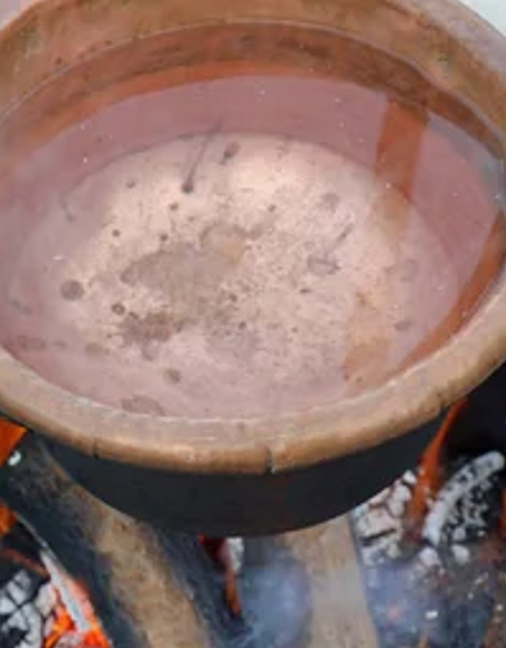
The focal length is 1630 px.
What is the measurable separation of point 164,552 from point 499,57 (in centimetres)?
82

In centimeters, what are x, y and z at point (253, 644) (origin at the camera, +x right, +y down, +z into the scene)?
(0, 44, 222)

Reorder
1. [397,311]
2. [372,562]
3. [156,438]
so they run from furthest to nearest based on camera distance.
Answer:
[372,562] → [397,311] → [156,438]

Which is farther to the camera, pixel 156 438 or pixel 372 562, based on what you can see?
pixel 372 562

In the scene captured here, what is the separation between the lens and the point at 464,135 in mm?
1911

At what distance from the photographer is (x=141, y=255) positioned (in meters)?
1.97

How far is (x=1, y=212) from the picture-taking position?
1.92 m

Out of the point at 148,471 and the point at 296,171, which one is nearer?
the point at 148,471

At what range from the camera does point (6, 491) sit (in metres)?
2.28

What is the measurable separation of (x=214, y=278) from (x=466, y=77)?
0.38m

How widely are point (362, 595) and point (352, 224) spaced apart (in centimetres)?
55

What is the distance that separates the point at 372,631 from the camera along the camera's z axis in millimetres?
2212

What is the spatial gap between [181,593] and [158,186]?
57 centimetres

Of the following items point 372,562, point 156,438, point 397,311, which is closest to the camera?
point 156,438

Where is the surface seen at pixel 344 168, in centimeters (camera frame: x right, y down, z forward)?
(11, -19, 201)

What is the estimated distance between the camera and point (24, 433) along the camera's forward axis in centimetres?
236

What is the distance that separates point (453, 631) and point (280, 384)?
655 mm

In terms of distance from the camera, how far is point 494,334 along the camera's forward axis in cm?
162

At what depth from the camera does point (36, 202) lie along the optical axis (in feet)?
6.42

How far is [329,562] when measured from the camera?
2233mm

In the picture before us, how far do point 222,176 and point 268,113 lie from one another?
97 millimetres

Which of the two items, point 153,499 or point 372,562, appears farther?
point 372,562

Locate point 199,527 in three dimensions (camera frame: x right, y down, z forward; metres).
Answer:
(-0.06, 0.22, 1.80)
